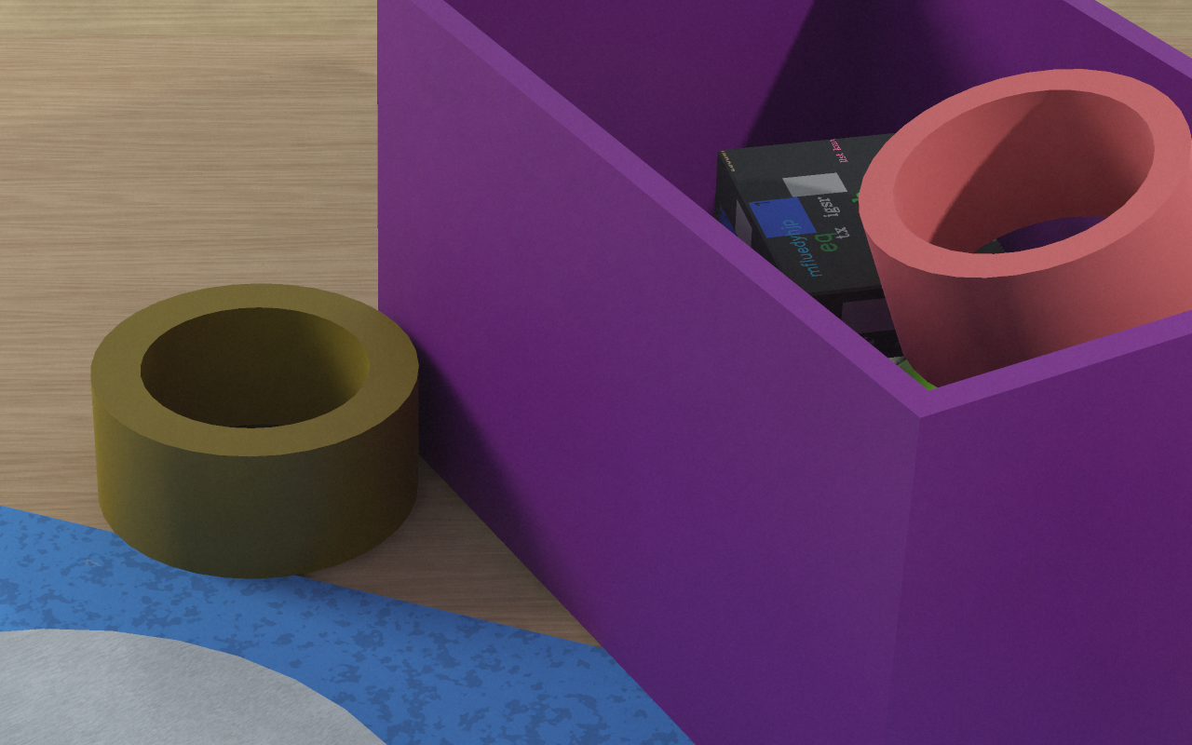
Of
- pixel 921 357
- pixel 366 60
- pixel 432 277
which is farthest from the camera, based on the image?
pixel 366 60

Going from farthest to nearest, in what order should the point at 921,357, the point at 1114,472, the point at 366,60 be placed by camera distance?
the point at 366,60, the point at 921,357, the point at 1114,472

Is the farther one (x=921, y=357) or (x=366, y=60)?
(x=366, y=60)

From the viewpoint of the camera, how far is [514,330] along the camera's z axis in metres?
0.94

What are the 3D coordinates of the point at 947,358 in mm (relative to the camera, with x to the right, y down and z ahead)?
(101, -4, 849)

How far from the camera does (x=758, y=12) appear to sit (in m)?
1.04

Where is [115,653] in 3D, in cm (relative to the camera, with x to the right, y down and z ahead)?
(-14.6, 8.5, 90.1)

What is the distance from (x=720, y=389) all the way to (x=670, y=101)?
231mm

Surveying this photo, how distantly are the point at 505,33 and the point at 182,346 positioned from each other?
15.4cm

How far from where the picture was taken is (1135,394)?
79.0 centimetres

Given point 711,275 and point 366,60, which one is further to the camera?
point 366,60

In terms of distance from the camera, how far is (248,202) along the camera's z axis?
118.5 cm

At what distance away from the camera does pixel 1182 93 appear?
92.6cm

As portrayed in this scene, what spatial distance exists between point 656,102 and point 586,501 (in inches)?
7.00

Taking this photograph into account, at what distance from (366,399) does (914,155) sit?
0.21 m

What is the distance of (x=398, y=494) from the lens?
0.99m

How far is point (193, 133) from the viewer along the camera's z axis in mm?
1234

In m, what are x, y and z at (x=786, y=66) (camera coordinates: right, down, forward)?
(0.068, -0.110, 1.064)

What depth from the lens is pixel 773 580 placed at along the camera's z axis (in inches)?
32.92

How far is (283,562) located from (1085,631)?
0.28m

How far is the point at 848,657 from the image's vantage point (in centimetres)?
81.0

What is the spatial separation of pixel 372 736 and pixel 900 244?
210 millimetres
